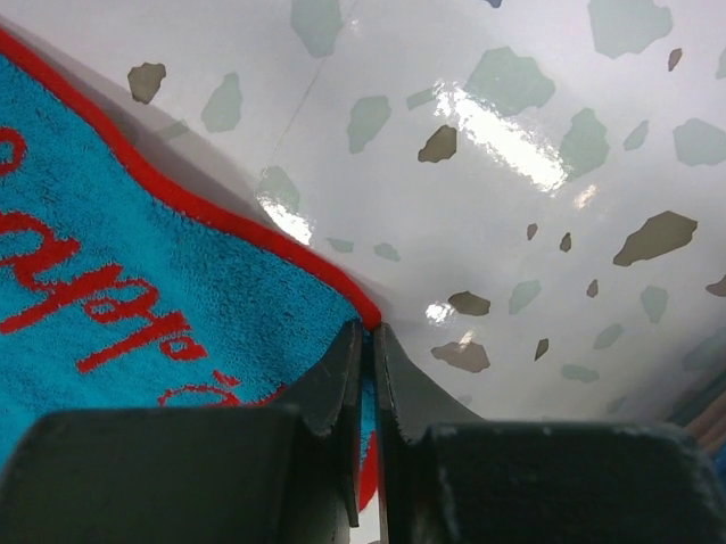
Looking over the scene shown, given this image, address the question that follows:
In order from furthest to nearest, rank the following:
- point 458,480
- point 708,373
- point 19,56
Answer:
point 708,373
point 19,56
point 458,480

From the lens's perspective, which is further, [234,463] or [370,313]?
[370,313]

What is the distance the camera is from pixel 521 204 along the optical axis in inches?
5.21

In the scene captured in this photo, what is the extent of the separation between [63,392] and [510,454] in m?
0.180

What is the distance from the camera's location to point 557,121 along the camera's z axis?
12.3 cm

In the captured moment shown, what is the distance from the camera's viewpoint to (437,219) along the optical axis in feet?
0.444

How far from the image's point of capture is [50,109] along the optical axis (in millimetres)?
122

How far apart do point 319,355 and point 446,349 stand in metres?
0.044

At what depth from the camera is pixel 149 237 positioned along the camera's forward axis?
13.5 centimetres

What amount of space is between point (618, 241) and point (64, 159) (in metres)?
0.166

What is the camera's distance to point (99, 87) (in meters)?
0.123

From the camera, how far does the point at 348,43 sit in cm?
11.7

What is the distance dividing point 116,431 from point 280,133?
0.349 feet

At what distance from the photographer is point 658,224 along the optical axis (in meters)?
0.134

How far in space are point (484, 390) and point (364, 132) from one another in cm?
10.0

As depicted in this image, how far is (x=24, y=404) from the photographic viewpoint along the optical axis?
16.4 cm

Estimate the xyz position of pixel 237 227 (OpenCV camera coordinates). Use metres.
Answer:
(-0.037, -0.013, 0.134)

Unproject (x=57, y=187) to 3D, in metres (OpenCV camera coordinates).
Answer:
(-0.089, -0.025, 0.132)

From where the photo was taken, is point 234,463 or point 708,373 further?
point 708,373

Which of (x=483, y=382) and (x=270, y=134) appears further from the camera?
(x=483, y=382)

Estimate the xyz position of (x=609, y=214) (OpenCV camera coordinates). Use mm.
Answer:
(74, -17, 133)

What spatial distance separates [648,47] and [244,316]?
0.138m

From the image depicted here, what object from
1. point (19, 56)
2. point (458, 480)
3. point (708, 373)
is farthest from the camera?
point (708, 373)
